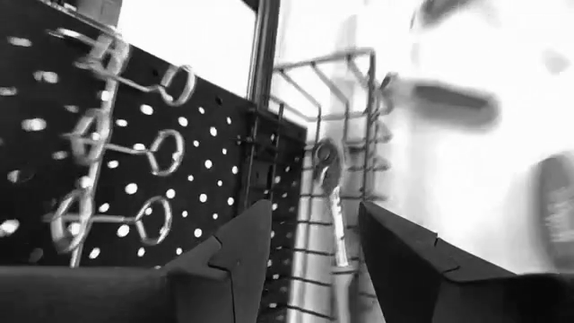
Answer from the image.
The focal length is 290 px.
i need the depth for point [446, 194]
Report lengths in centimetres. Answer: 24.4 centimetres
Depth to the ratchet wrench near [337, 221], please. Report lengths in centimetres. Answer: 25.2 centimetres
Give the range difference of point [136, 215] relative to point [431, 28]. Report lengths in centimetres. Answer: -9.7 centimetres
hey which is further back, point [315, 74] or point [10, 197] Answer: Point [315, 74]
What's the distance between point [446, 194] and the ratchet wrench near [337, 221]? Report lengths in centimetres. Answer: 9.5 centimetres
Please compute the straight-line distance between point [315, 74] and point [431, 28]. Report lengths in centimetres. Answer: 13.6 centimetres
